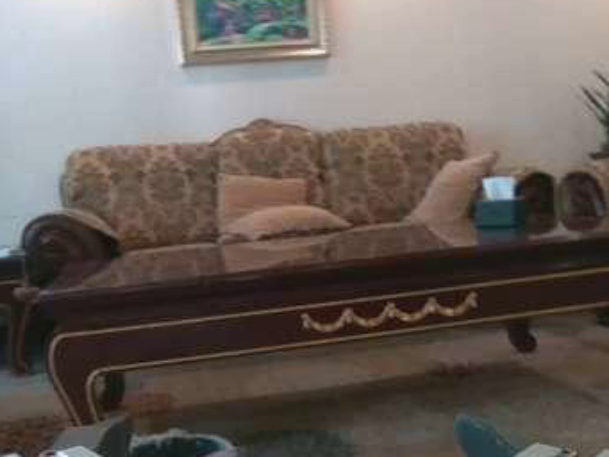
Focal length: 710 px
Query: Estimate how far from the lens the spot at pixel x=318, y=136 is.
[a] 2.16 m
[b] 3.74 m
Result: b
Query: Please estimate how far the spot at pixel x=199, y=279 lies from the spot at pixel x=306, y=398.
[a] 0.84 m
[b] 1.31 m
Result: a
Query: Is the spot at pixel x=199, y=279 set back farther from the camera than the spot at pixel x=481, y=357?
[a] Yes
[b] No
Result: b
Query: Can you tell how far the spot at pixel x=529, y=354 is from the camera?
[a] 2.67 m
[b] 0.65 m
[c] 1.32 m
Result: a
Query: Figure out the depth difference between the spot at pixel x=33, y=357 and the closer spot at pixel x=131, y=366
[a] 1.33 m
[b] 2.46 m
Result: a
